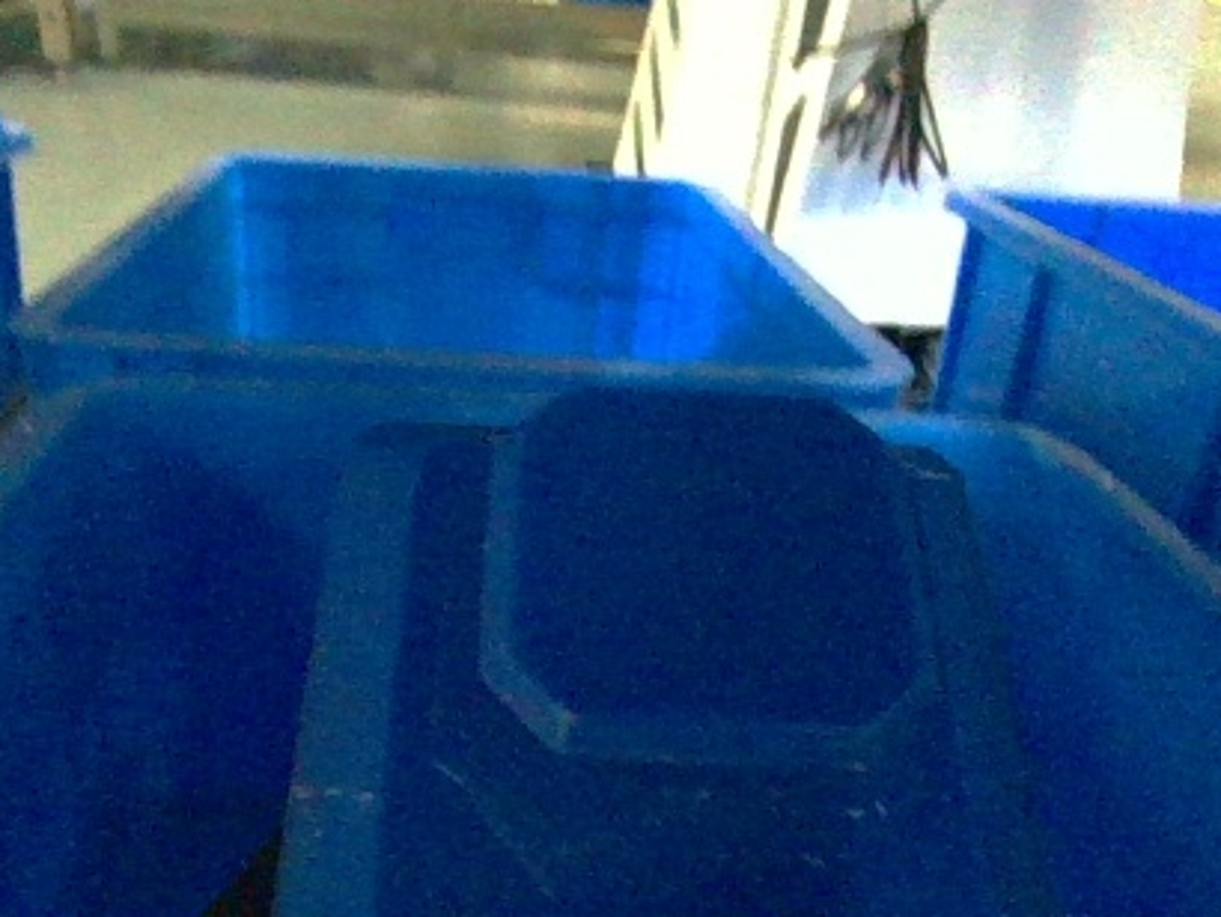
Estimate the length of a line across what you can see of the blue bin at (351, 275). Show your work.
Actual size ~ 32.2 cm
Endpoints: (83, 270), (815, 286)
Size in the image = sqrt((815 - 83)**2 + (286 - 270)**2) = 732 px
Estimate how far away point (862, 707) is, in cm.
6.6
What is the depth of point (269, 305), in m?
0.783
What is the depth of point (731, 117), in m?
1.080
